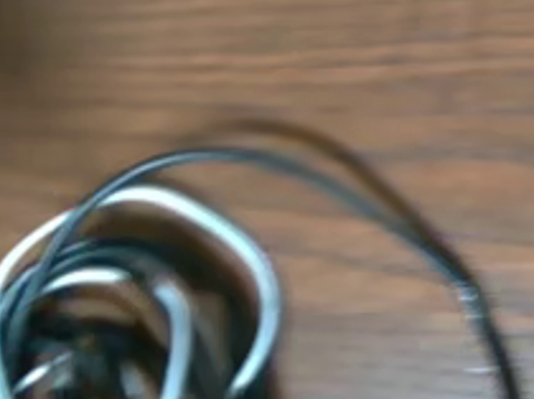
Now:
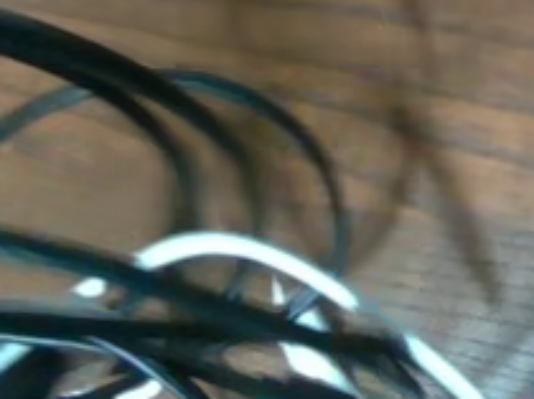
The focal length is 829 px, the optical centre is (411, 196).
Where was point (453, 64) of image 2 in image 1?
[270, 181]
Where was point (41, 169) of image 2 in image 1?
out of view
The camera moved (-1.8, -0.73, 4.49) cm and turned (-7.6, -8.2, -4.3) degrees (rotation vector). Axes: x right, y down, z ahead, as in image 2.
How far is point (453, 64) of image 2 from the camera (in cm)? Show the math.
Same point in image 1: (270, 181)
Lens distortion: small
Without the rotation = (270, 181) rotated by (7.6, 8.2, 4.3) degrees = (395, 65)
Disparity in x = 395 - 453 = -58 px
Pixels from centre = 395 - 411 = -16 px
Depth = (focal length * move right - pixels from centre * move ahead) / disparity = (829 * (-1.8) - (-16) * 4.49) / (-58) = (-1492.2 - (-71.84)) / (-58) = -1420.36 / (-58) = 24.5 cm
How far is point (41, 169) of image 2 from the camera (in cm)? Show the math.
Same point in image 1: out of view, so can't triangulate
Depth ~ 31.9 cm
